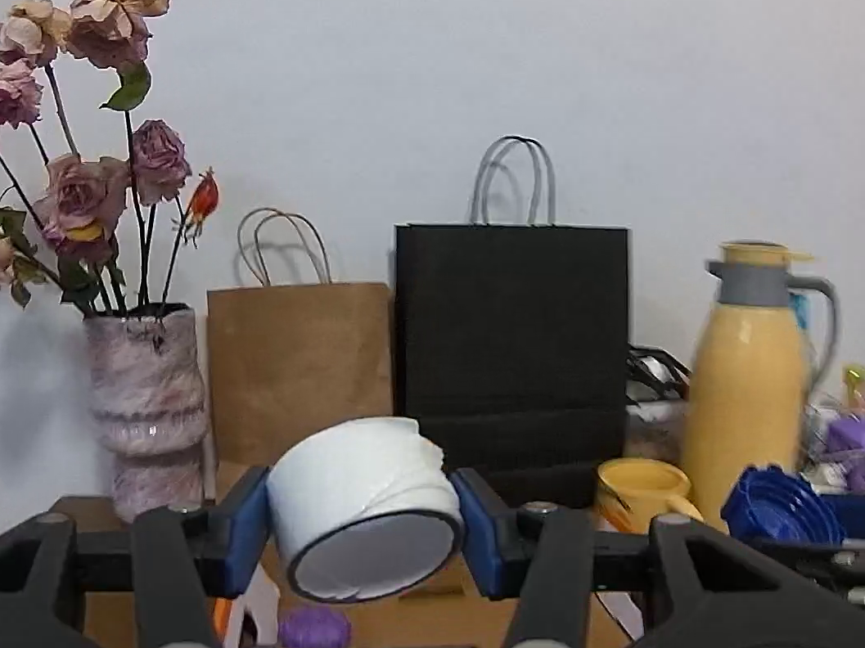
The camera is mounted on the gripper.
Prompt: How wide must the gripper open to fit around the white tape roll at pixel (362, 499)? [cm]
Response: 4

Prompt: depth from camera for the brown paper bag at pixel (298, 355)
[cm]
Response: 67

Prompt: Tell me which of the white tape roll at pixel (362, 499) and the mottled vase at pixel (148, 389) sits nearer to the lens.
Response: white tape roll

